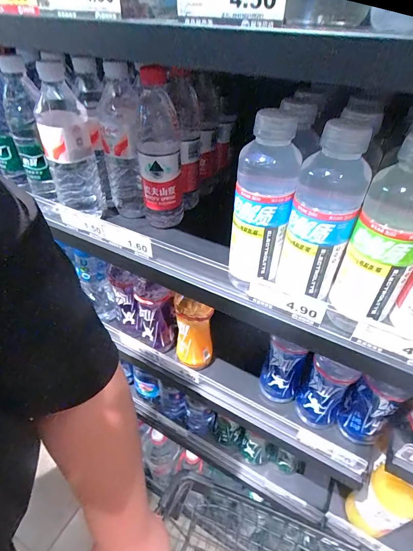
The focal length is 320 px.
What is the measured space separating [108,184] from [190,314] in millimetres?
259

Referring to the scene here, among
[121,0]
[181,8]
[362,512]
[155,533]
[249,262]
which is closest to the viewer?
[181,8]

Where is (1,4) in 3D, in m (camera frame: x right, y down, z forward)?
(-0.224, -0.297, 0.340)

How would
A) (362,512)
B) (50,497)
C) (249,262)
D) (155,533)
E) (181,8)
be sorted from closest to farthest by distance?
(181,8) → (249,262) → (155,533) → (362,512) → (50,497)

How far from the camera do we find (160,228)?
0.535 meters

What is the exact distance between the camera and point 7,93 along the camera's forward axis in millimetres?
451

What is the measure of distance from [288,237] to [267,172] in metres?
0.074

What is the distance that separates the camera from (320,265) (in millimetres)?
338

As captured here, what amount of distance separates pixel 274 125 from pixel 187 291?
0.235m

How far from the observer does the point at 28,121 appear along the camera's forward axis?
1.489 ft

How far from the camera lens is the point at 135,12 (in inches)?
11.07

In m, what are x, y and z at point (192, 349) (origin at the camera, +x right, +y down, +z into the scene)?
(-0.027, 0.137, 0.594)

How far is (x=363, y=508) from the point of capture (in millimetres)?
606

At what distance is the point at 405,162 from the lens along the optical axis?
258 mm

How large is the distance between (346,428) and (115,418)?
39.3 centimetres

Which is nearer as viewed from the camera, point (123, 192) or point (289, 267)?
point (289, 267)

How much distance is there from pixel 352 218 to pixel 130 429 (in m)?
0.337

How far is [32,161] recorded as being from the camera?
488mm

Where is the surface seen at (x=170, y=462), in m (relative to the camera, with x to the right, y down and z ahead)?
(-0.103, 0.532, 0.913)

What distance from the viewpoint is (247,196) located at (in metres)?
0.330

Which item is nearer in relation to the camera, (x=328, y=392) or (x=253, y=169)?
(x=253, y=169)

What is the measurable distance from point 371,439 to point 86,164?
0.640m

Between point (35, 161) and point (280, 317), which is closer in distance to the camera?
point (280, 317)
